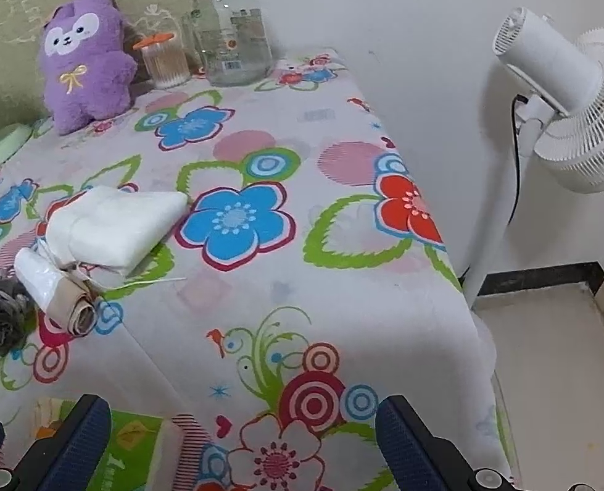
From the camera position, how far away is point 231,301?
20.1cm

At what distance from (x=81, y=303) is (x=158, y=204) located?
83 mm

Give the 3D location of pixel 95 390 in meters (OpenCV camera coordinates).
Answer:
(-0.106, 0.074, 0.166)

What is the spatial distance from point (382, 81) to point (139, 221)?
20.14 inches

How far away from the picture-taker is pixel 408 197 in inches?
9.88

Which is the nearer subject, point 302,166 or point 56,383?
point 56,383

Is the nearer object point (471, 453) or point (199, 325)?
point (471, 453)

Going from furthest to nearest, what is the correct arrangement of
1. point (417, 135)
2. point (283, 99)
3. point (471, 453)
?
point (417, 135), point (283, 99), point (471, 453)

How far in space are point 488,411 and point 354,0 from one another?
56.7 cm

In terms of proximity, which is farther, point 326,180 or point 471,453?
point 326,180

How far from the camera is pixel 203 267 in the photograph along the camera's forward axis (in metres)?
0.221

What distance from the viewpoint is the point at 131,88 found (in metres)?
0.517

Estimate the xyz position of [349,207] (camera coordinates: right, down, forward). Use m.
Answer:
(0.031, -0.025, 0.248)

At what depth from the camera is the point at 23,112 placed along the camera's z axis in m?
0.527

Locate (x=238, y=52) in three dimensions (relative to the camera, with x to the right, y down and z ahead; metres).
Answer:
(-0.065, -0.229, 0.403)

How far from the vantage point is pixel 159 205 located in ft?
0.781

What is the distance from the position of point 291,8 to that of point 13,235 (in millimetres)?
483

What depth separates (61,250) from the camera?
21.8cm

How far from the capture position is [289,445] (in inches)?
5.63

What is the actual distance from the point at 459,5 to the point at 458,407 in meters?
0.613

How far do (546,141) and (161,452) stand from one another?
2.011ft

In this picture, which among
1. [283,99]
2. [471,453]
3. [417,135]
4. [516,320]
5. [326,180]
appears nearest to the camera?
[471,453]

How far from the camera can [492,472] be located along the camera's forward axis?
7.0 cm
